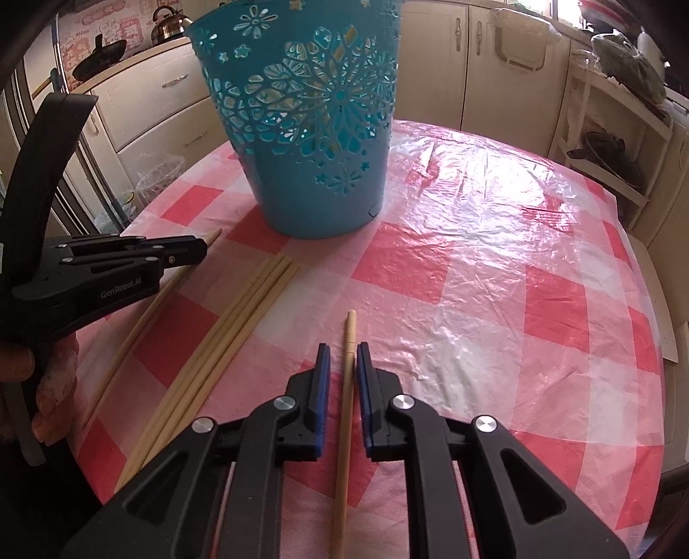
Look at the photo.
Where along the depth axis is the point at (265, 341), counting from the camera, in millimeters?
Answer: Depth: 140 millimeters.
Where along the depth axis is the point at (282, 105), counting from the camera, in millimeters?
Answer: Depth: 100 millimeters.
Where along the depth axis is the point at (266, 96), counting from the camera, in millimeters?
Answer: Depth: 95 millimeters.
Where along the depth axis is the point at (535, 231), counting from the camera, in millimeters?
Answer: Depth: 174 millimeters.
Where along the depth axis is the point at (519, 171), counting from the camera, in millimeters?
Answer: Depth: 226 millimeters.
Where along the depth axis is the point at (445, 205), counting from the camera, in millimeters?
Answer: Depth: 198 millimeters.
